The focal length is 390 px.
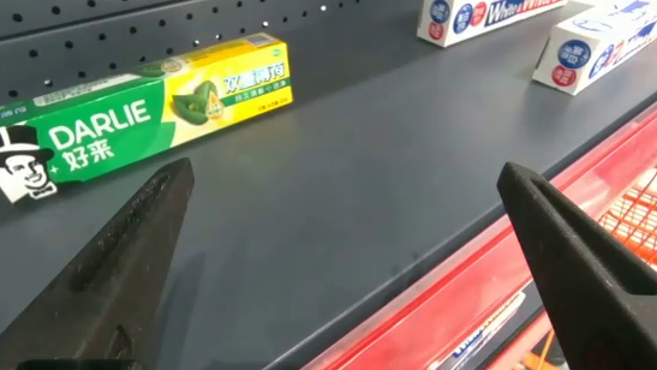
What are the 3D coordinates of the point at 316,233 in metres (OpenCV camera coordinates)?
(-0.006, 0.024, 0.197)

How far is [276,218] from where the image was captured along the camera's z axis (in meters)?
0.204

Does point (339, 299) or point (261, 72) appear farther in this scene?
point (261, 72)

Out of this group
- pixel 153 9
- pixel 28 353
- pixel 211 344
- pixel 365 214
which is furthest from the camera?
pixel 153 9

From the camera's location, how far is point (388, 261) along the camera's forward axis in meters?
0.186

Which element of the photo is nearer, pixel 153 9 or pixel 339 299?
pixel 339 299

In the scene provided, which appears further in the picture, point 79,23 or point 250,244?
point 79,23

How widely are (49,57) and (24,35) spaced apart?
0.061 feet

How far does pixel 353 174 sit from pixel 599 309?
0.524 feet

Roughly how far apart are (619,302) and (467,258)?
11.1 centimetres

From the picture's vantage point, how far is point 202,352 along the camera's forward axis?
148mm

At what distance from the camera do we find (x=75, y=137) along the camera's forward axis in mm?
209

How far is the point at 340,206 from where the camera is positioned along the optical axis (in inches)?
8.38

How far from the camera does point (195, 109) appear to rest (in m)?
0.246

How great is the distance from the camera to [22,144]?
0.194 metres

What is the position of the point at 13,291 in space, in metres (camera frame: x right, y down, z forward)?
(-0.137, 0.046, 0.164)

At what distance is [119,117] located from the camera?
0.219 m

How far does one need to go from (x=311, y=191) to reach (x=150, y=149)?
0.104 m

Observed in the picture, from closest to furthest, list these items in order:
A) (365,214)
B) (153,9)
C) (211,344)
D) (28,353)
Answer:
(28,353), (211,344), (365,214), (153,9)

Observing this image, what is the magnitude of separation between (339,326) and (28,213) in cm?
17.2

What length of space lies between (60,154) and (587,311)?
23.9 centimetres

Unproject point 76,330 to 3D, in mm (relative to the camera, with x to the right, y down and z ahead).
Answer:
(-45, 26, 67)

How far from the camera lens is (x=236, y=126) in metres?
0.267
